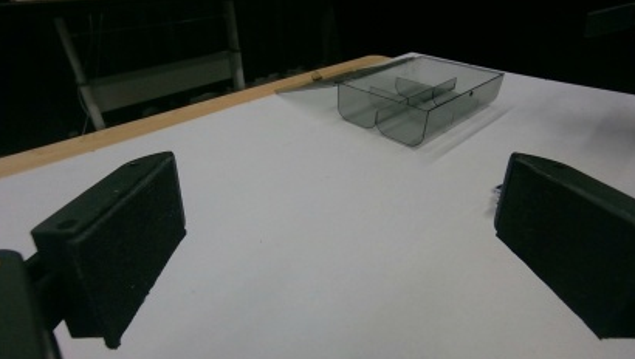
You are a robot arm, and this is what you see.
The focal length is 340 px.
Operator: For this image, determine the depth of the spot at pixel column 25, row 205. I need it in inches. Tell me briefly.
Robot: Along the camera's viewing axis, the spot at pixel column 25, row 205 is 11.9 in out.
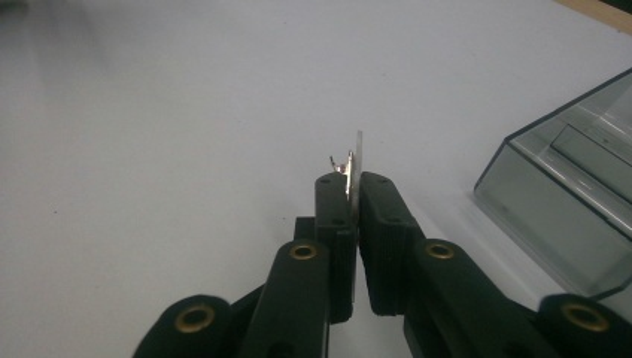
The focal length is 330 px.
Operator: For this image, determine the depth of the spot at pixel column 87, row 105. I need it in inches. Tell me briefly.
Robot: Along the camera's viewing axis, the spot at pixel column 87, row 105 is 7.8 in out.
